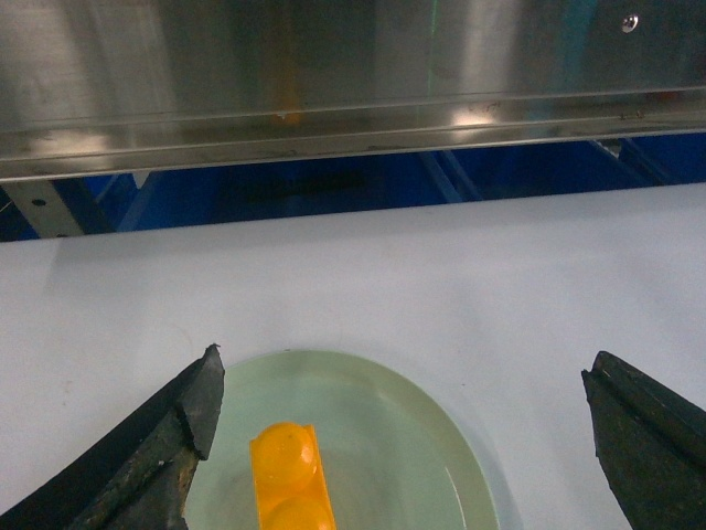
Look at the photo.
Determine whether the point at column 607, row 218 or the point at column 446, row 328 is closer to the camera.
a: the point at column 446, row 328
b: the point at column 607, row 218
a
Depth-wise, the pale green plate at column 419, row 432 or the orange-yellow block at column 289, row 478: which comes first?
a: the pale green plate
b: the orange-yellow block
b
which one is more distant the point at column 84, row 287 or the point at column 629, row 417
a: the point at column 84, row 287
b: the point at column 629, row 417
a
